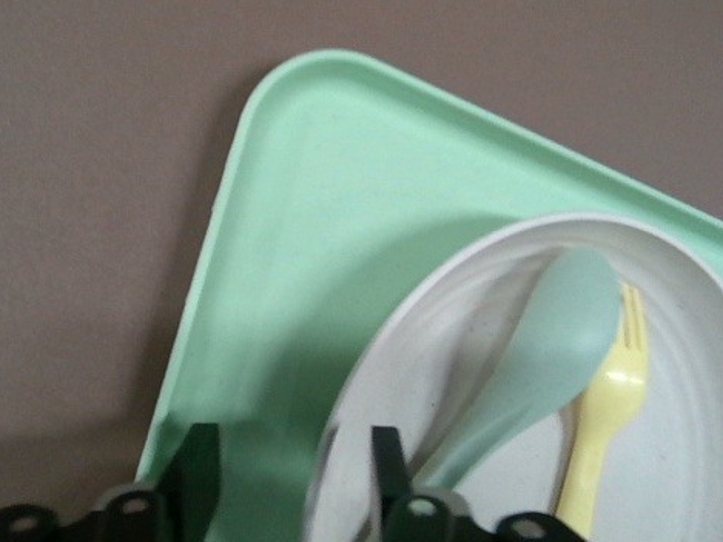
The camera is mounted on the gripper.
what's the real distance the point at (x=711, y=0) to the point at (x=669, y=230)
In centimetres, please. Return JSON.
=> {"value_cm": 11}
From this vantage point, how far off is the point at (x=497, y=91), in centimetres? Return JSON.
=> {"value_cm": 22}
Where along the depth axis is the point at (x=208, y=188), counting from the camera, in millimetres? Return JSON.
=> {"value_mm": 175}
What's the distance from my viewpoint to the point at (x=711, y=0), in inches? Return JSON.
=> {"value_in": 11}
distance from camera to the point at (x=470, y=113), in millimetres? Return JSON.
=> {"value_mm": 200}
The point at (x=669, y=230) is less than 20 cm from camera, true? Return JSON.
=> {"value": false}
